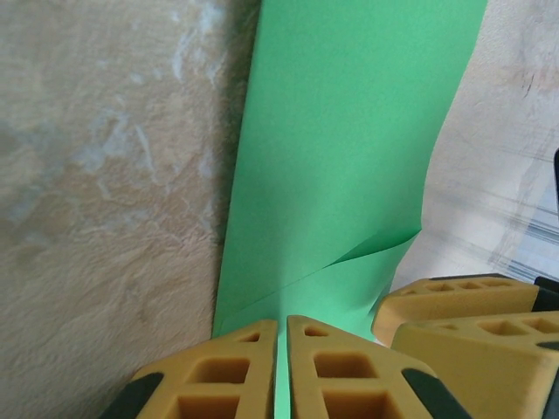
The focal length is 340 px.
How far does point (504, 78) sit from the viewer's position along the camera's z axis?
0.159 metres

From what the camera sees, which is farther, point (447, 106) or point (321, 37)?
point (447, 106)

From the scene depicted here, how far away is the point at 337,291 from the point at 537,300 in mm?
84

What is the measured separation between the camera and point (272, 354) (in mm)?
73

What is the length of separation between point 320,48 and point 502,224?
33.2 cm

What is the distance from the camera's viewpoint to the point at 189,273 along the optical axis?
0.214ft

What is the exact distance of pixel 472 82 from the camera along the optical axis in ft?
0.434

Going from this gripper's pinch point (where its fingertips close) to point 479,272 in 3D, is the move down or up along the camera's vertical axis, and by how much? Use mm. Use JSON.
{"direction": "down", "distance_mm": 29}

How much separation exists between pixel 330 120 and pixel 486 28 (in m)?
0.090

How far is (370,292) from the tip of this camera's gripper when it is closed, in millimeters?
52

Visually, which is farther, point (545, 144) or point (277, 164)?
point (545, 144)

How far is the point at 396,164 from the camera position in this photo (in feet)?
0.363

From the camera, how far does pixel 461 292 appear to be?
130mm

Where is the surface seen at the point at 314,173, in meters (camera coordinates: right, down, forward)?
(0.009, -0.008, 0.082)

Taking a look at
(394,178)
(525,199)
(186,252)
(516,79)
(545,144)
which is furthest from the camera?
(525,199)

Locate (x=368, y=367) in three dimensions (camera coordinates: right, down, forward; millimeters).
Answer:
(19, 32, 68)

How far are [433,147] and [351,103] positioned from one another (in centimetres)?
6.2

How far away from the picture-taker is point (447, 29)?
0.331 ft

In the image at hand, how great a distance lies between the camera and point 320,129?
3.07 inches

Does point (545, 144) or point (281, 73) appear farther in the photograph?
point (545, 144)

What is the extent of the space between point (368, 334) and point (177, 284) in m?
0.108

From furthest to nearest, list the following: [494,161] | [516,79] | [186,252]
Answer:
[494,161] > [516,79] > [186,252]

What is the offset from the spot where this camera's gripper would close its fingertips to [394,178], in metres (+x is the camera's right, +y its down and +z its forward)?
(0.039, -0.044, 0.020)

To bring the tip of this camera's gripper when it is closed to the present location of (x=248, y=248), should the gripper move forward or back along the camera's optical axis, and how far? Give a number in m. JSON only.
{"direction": "back", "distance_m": 0.019}

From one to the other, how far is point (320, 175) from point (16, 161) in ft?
0.200

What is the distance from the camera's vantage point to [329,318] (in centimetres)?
11.5

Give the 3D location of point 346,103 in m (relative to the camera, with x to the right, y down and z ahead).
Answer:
(0.017, -0.025, 0.081)
